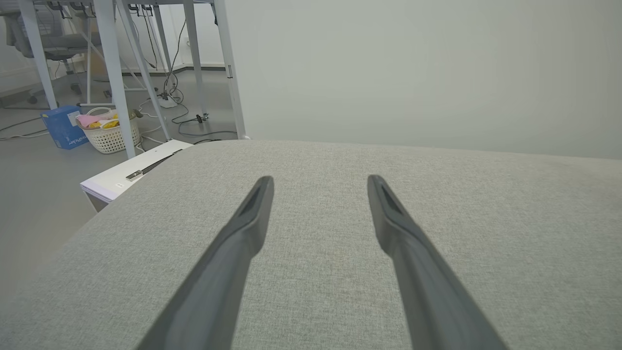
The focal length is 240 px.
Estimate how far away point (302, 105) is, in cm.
67.6
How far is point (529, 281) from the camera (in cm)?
20.6
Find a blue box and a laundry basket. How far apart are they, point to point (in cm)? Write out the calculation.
Blue box: pixel (60, 127), depth ≈ 121.8 cm
Laundry basket: pixel (108, 131), depth ≈ 114.9 cm
Offset across the image ≈ 34.5 cm
Depth offset = 121.8 − 114.9 = 6.9 cm
Distance = √(offset across the image² + depth offset²) = √(34.5² + 6.9²) = 35.2 cm
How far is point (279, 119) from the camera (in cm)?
71.4
